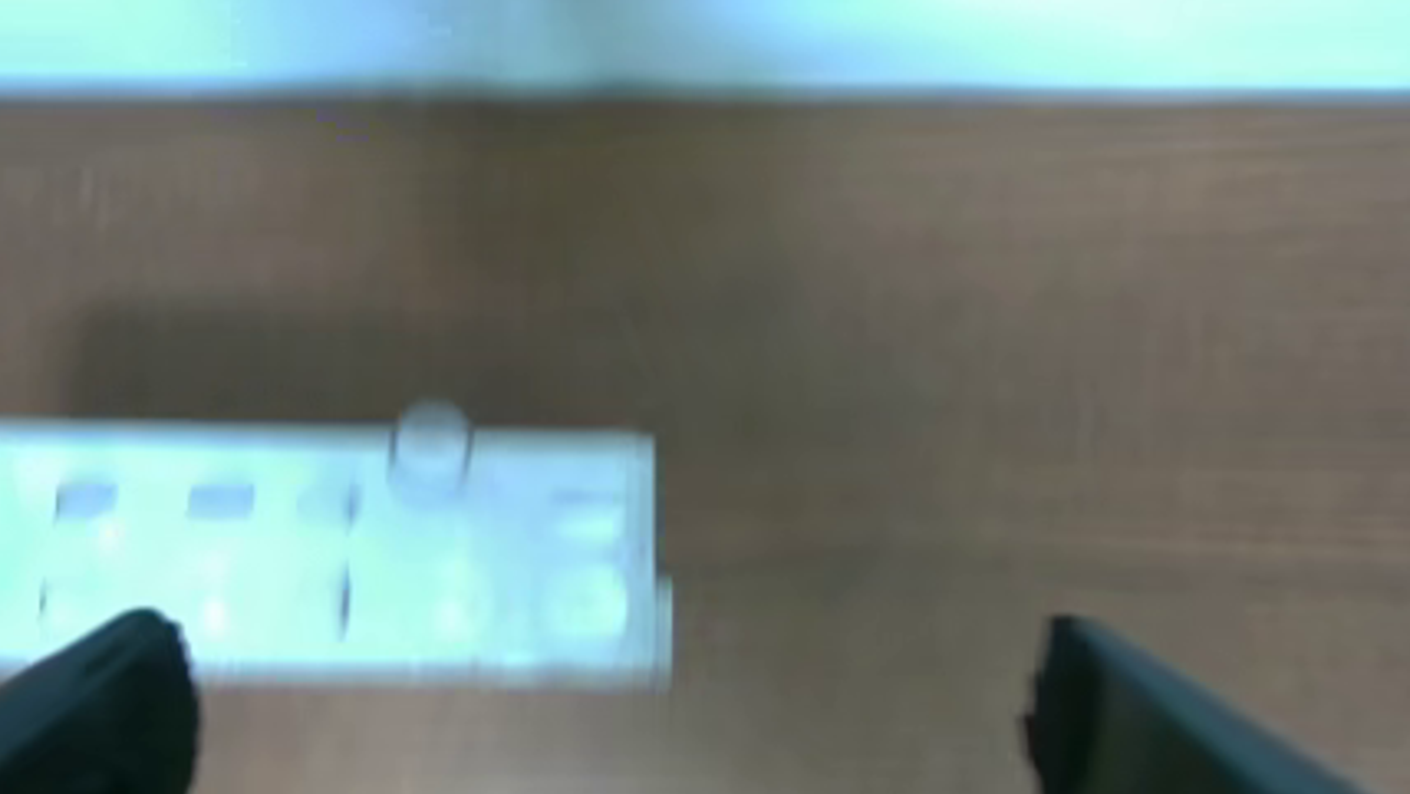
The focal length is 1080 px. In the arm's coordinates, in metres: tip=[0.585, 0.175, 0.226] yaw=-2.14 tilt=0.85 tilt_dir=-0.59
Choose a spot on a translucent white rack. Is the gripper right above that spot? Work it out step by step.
Translucent white rack: pixel (420, 551)
Going straight down, the gripper lands at: (595, 730)
Offset right in the image ≈ -0.042 m
Offset up in the image ≈ 0.036 m
Image right, in the arm's axes = (cos(yaw), sin(yaw)) = (cos(-2.14), sin(-2.14)) = (-0.539, -0.842)
Image up, in the arm's axes = (-sin(yaw), cos(yaw)) = (0.842, -0.539)
Move = offset right · image right + offset up · image up = -0.042 · (-0.539, -0.842) + 0.036 · (0.842, -0.539) = (0.053, 0.016) m
Goal = tip + move = (0.585, 0.175) + (0.053, 0.016) = (0.638, 0.191) m
Length of the move = √(0.053² + 0.016²) = 0.055 m
Lined up (within 0.02 m)? 0.055 ≥ 0.02, so no
